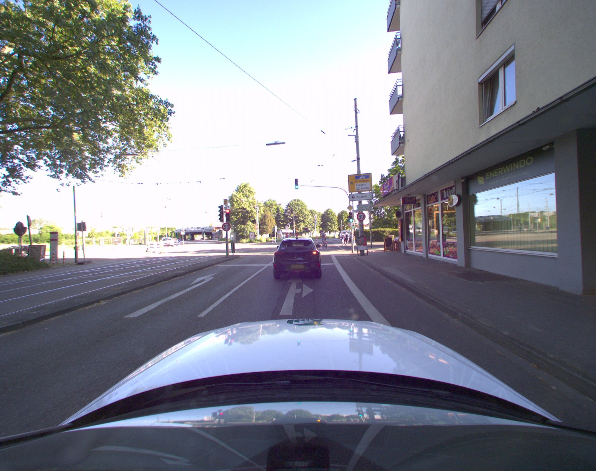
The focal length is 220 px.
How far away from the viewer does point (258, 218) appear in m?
53.4

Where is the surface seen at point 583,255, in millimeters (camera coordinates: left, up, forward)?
(-5473, -406, 4342)

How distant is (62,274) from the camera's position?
1006 centimetres

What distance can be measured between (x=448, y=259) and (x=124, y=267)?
1595 cm

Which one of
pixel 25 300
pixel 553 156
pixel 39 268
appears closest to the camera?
pixel 553 156

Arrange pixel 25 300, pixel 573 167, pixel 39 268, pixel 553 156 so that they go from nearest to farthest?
pixel 573 167 < pixel 553 156 < pixel 25 300 < pixel 39 268

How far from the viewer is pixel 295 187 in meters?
18.0

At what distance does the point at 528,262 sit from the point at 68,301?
35.6 feet

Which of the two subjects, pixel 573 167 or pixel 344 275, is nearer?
pixel 573 167

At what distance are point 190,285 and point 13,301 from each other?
4.11 m

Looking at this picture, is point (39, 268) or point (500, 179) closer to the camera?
point (500, 179)

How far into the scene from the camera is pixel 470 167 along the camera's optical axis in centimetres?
675

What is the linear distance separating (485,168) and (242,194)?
53.8m

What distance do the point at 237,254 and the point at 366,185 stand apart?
11.5 meters

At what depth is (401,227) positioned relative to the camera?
1403 cm

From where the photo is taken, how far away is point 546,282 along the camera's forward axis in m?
5.15

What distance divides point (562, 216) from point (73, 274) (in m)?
16.7

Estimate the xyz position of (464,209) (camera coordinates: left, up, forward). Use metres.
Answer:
(-5.75, 0.87, 7.88)

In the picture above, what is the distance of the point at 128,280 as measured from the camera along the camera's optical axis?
817cm

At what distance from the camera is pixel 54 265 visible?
14.5m

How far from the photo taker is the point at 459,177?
7.98 meters

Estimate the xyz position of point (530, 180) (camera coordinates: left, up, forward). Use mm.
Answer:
(-6203, 1435, 6058)

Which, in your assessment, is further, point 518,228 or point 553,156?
point 518,228
